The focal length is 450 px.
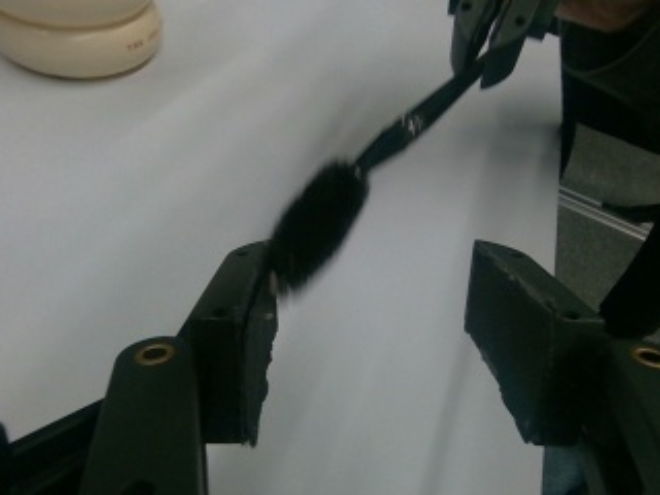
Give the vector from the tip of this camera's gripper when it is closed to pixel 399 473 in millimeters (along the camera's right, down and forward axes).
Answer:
(17, 82, 62)

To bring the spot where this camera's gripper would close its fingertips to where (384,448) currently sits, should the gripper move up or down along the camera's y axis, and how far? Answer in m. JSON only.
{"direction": "down", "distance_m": 0.074}

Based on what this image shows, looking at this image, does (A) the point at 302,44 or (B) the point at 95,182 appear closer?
(B) the point at 95,182

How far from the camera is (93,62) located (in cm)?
27.2

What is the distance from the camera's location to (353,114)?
1.026 feet

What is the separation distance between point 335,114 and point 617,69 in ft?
0.58

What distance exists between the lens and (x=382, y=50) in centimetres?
37.5

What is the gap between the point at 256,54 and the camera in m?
0.34

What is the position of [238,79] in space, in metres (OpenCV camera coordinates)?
(-0.064, -0.117, 0.312)

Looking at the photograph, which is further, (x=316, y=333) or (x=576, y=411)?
(x=316, y=333)

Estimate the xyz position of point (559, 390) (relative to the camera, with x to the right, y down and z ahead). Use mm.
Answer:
(38, 24, 73)

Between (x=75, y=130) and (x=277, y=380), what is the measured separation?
0.18 m

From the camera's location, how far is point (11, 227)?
209 millimetres

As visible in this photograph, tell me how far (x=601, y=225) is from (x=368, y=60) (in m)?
0.92

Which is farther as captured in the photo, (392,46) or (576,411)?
(392,46)

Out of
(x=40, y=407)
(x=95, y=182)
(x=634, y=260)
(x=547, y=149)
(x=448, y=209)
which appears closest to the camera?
(x=40, y=407)

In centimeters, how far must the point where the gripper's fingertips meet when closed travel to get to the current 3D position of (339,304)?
10.6

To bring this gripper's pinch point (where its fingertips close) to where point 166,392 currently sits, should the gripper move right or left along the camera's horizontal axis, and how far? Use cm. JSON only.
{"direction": "left", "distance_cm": 3.2}

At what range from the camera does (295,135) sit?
28.7 cm

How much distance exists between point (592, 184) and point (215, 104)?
111.7 cm

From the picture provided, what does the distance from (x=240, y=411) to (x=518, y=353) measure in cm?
5.1

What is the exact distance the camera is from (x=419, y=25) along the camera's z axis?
417 mm

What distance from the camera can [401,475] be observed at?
0.17 m

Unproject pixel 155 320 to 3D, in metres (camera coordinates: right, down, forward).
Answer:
(-0.076, 0.032, 0.195)

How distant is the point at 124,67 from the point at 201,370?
0.28m

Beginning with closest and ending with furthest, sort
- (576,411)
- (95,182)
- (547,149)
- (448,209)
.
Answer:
1. (576,411)
2. (95,182)
3. (448,209)
4. (547,149)

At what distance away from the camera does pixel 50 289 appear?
0.20 m
